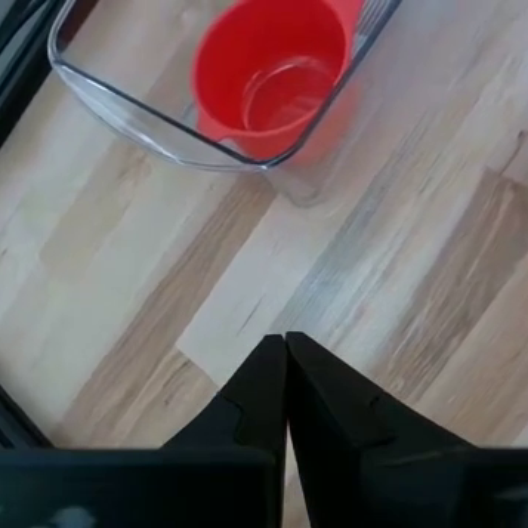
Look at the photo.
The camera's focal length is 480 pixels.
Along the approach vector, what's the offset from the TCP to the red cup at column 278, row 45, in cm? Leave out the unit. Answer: 22.4
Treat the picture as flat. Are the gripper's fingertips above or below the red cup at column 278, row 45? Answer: below
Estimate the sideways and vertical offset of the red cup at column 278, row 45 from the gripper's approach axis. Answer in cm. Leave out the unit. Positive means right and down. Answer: [1.4, -8.6]
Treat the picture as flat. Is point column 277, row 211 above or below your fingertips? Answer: above
